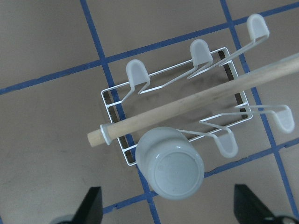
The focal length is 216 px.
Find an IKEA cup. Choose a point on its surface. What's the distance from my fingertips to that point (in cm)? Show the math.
Where the fingertips would meet: pixel (166, 191), depth ≈ 16.0 cm
IKEA cup: pixel (170, 162), depth ≈ 20.9 cm
Ahead = object depth - fingertip depth = 20.9 - 16.0 = 4.9 cm
Right of the fingertips ≈ 0.7 cm
Down from the fingertips ≈ -0.9 cm
Distance = sqrt(ahead^2 + right^2 + down^2) = sqrt(4.9^2 + 0.7^2 + (-0.9)^2) = 5.0 cm
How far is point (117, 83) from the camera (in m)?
0.368
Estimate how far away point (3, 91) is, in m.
0.351
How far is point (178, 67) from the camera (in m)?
0.378
